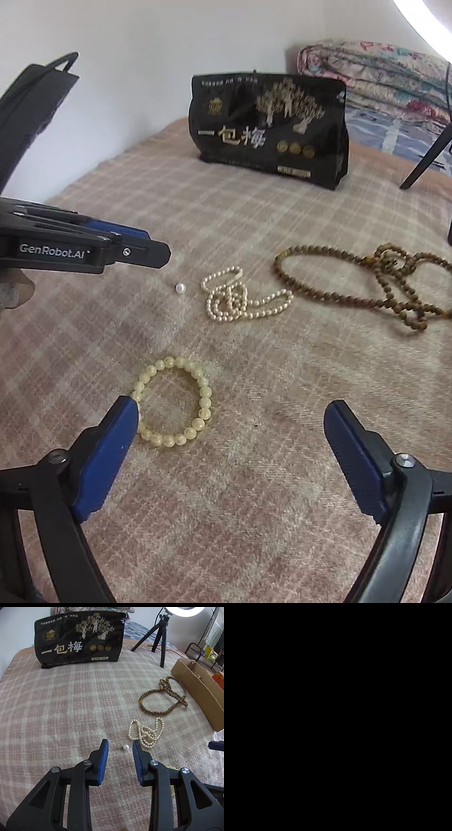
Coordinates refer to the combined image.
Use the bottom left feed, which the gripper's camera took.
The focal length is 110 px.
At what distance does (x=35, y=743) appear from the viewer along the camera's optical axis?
0.139m

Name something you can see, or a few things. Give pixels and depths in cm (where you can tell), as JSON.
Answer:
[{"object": "cardboard box", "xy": [203, 693], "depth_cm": 20.2}, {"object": "white pearl necklace", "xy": [146, 733]}, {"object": "black snack bag", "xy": [79, 639], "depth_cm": 20.6}, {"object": "ring-light tripod", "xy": [159, 639]}, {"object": "single white pearl", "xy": [125, 747], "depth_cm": 15.8}, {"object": "brown bead necklace", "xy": [166, 696]}]

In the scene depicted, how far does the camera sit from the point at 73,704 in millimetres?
186

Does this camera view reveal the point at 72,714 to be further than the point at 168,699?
No

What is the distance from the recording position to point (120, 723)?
180 mm

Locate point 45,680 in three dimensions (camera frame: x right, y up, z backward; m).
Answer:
(-0.165, 0.092, -0.209)

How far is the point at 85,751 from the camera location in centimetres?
15.0

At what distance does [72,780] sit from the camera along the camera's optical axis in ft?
0.193

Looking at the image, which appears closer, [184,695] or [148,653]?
[184,695]

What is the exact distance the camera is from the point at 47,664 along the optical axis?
0.228 metres

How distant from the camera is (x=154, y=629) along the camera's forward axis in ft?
0.809

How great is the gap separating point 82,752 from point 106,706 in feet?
0.307

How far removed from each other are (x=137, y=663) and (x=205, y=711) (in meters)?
0.259

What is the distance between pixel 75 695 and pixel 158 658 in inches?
14.28

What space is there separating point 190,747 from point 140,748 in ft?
0.505

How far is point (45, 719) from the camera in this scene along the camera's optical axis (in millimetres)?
163

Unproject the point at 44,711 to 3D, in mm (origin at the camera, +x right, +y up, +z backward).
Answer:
(-128, 12, -170)

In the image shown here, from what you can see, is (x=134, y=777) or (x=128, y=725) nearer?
(x=134, y=777)
